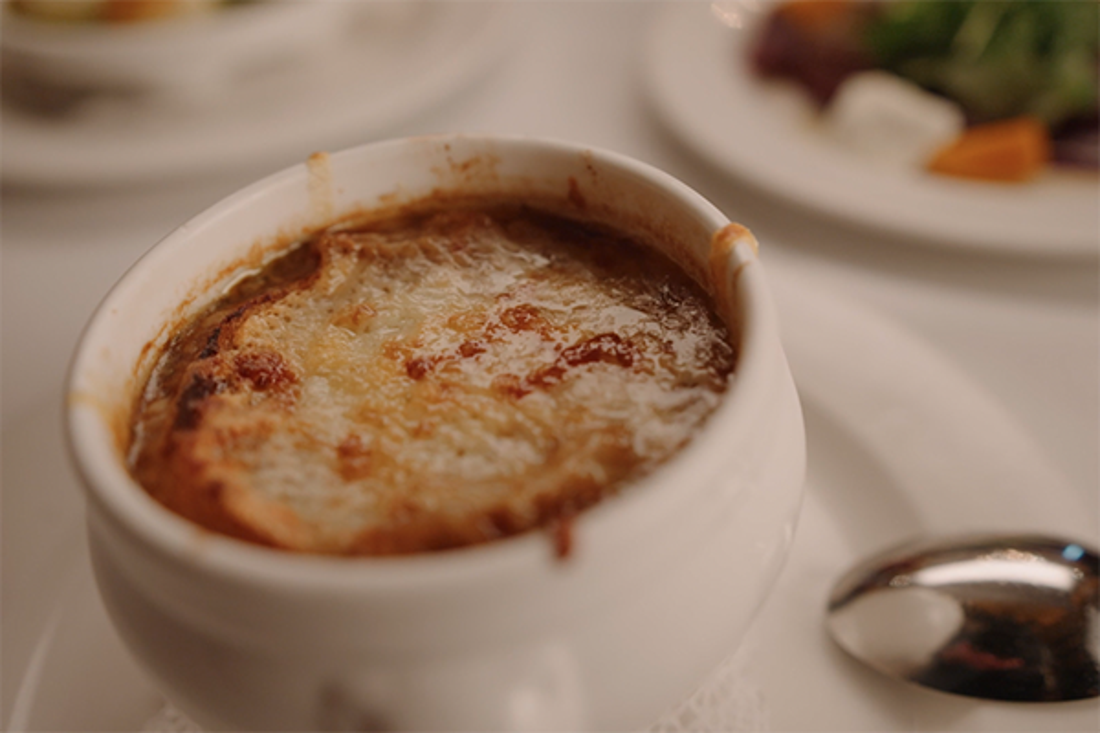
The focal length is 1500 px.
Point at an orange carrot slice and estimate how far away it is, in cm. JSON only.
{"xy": [996, 151], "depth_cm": 37.6}
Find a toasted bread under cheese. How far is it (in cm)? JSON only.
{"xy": [431, 382], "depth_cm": 23.7}
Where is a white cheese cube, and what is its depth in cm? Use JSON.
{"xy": [891, 118], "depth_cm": 38.2}
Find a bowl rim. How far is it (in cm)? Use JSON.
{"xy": [450, 563], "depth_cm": 19.9}
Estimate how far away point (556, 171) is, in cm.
26.5
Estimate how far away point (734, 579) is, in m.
0.22
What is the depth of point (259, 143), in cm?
36.9
